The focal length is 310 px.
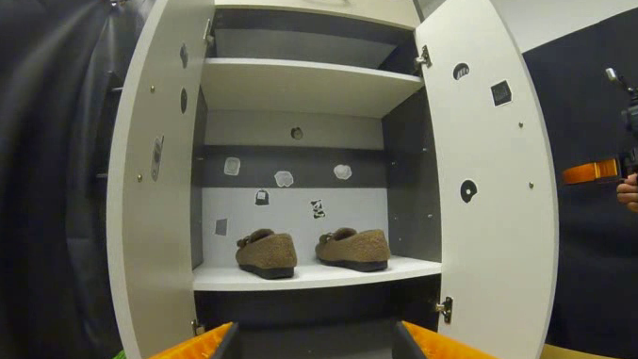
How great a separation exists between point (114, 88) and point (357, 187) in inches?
31.93

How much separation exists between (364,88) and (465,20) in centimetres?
28.3

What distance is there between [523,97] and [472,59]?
0.151 meters

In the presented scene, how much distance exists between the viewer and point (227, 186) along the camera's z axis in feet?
2.249

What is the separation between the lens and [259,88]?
0.620m

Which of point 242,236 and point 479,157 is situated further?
point 242,236

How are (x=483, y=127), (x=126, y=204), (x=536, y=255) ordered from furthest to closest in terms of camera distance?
(x=483, y=127), (x=536, y=255), (x=126, y=204)

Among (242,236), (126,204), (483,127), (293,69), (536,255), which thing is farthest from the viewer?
(242,236)

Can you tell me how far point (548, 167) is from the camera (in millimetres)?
303

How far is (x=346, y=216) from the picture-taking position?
29.47 inches

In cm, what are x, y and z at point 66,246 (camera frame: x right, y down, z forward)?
(-66.1, 18.7, 56.3)

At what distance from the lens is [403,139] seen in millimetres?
694

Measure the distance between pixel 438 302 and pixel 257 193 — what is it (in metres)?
0.483

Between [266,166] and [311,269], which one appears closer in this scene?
[311,269]

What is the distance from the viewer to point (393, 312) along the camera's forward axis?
679mm

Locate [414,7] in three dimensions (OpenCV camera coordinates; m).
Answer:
(0.244, -0.504, 0.627)

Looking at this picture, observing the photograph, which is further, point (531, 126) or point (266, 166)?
point (266, 166)

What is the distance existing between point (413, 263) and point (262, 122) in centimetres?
50.7

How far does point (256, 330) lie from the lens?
2.014 feet

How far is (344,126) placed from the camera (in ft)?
2.549

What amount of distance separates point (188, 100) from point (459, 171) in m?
0.459

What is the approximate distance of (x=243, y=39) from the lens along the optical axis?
2.132 ft

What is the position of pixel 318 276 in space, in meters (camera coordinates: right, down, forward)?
(-0.001, 0.190, 0.494)
